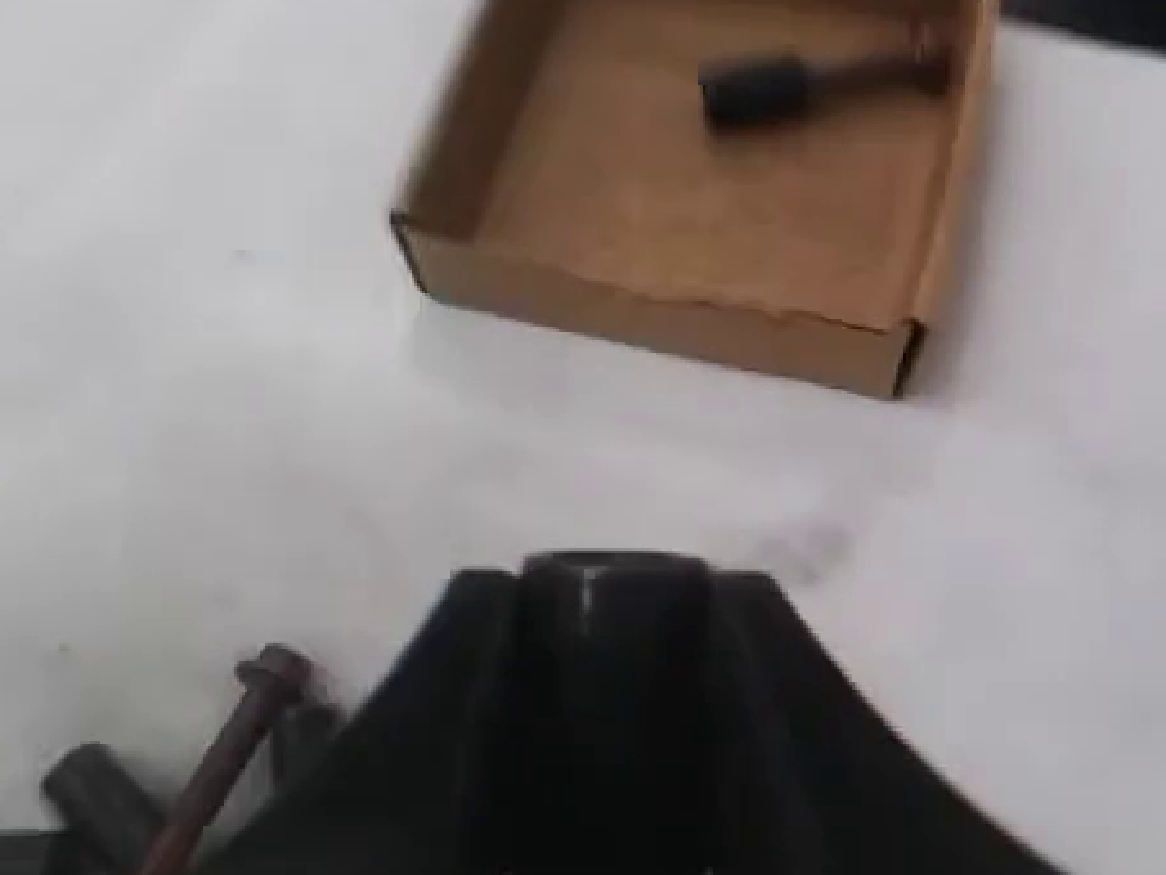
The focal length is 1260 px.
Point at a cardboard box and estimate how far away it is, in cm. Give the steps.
Pixel: (572, 199)
Endpoints: (462, 59), (969, 166)
Apparent size = √((969 − 462)² + (166 − 59)²) = 518 px
Physical size ≈ 15.5 cm
Distance from the camera = focal length × physical size ÷ apparent size = 1260 × 15.5 ÷ 518 = 37.7 cm
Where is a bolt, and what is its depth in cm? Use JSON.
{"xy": [274, 680], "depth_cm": 31.4}
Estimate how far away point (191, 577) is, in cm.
34.6
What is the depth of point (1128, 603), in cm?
32.2
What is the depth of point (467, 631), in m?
0.102
